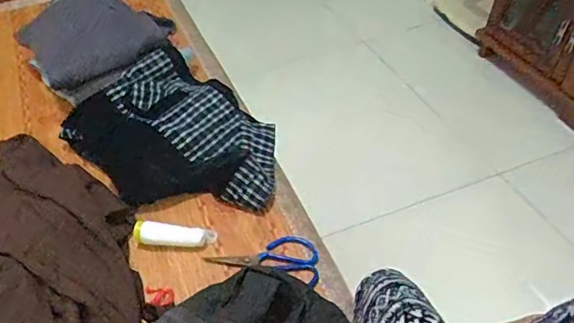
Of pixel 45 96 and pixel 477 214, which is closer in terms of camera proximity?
pixel 45 96

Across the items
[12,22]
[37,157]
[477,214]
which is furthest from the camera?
[477,214]

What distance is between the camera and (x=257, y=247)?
81.5cm

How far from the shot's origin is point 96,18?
39.82 inches

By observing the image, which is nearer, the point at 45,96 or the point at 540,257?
the point at 45,96

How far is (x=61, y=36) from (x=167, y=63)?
0.24 meters

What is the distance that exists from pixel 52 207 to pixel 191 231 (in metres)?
0.23

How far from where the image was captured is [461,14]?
6.787 feet

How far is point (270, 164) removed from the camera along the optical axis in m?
0.94

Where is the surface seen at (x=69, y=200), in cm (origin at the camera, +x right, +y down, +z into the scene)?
(-36.5, 6.5, 77.7)

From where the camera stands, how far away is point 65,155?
0.95 m

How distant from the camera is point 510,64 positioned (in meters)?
1.82

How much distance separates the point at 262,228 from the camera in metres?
0.84

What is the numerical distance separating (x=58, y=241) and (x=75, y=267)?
55 mm

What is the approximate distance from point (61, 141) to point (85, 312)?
459 mm

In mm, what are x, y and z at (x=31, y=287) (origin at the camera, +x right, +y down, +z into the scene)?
(-355, 174, 637)

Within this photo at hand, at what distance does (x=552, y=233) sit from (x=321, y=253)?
1.11 metres

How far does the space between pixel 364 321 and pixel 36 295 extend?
1.511ft

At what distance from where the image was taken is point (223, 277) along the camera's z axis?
773mm

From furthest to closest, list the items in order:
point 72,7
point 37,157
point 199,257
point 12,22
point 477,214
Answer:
point 477,214, point 12,22, point 72,7, point 37,157, point 199,257

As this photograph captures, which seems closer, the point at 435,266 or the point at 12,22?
the point at 12,22

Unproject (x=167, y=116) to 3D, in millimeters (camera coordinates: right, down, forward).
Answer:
(-230, -87, 909)

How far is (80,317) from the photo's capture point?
635 mm
